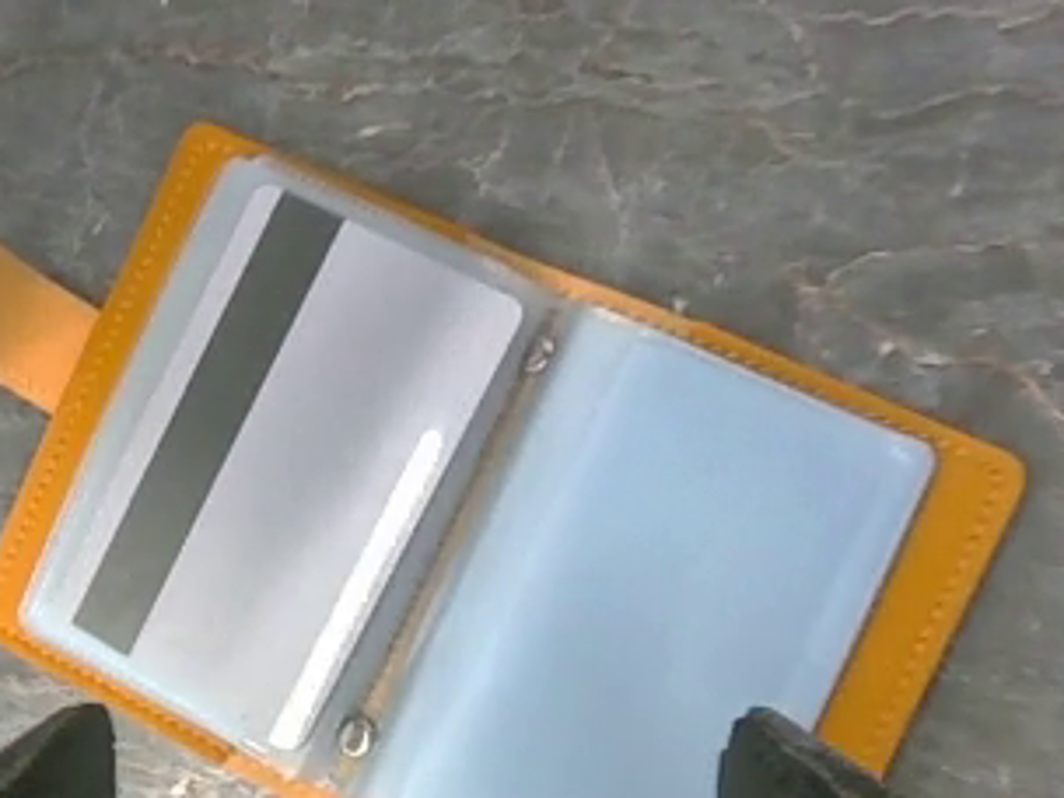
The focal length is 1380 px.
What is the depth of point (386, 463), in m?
0.23
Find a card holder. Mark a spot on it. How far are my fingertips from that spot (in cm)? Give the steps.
Where the fingertips would meet: pixel (411, 741), depth ≈ 14.9 cm
Card holder: pixel (449, 537), depth ≈ 23.2 cm
Forward = object depth − fingertip depth = 23.2 − 14.9 = 8.3 cm
Right of the fingertips ≈ 0.5 cm
Down from the fingertips ≈ -2.5 cm
Distance = √(forward² + right² + down²) = √(8.3² + 0.5² + (-2.5)²) = 8.7 cm
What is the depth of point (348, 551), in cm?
23.5
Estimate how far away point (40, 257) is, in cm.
26.2
